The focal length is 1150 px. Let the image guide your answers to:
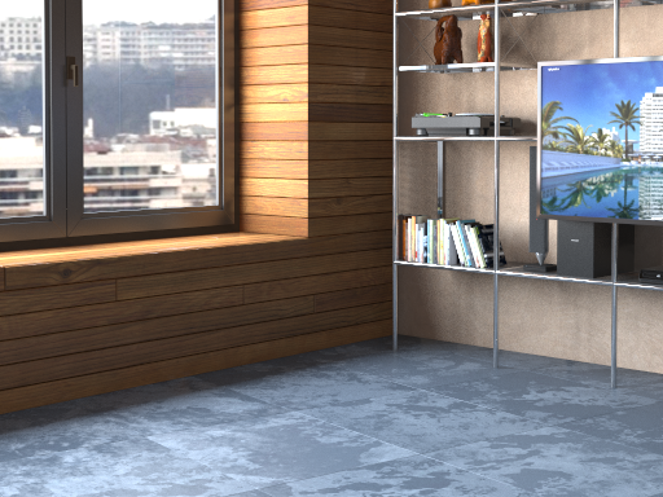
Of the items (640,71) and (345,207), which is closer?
(640,71)

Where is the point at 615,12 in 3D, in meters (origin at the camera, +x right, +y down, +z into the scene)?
(1.12, -0.93, 4.46)

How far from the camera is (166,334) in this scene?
4.71 m

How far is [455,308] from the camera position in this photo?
5.57 metres

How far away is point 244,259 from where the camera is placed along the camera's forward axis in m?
5.01

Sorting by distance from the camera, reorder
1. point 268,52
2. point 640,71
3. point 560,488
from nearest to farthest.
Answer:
point 560,488 < point 640,71 < point 268,52

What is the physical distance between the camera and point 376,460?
359cm

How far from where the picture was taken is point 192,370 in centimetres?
483

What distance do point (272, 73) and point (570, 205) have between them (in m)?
1.62

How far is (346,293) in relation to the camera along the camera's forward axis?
5515 millimetres

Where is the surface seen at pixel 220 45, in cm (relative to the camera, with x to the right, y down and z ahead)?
(-53, -97, 543)

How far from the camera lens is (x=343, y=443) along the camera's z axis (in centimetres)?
379

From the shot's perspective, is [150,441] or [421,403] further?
[421,403]

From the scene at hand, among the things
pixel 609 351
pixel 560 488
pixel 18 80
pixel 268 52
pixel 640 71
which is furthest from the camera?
pixel 268 52

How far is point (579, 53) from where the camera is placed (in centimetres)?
500

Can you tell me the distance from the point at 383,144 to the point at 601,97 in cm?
147

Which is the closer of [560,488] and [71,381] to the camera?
[560,488]

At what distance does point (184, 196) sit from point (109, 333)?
1034mm

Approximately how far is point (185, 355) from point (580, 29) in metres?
2.21

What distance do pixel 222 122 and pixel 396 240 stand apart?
1.01 m

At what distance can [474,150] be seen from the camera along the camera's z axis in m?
5.42

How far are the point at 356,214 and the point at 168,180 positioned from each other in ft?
3.02

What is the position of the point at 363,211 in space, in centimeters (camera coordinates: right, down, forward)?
(15, -18, 556)
